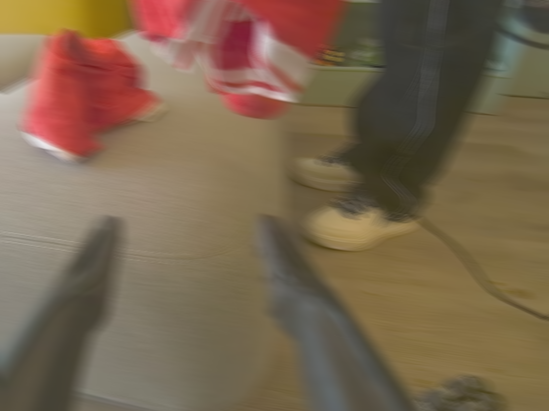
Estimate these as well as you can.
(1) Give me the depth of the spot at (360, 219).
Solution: 86.0 cm.
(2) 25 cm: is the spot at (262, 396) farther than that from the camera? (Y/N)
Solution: Y.
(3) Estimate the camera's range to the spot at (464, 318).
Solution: 75.9 cm.
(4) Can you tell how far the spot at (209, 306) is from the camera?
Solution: 33.0 cm.
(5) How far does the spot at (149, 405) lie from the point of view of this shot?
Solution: 40.5 cm.
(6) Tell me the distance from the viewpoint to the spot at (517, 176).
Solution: 122.1 cm.
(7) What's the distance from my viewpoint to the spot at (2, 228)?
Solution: 30.4 cm.
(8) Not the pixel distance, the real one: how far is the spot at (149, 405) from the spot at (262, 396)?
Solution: 21.3 cm.
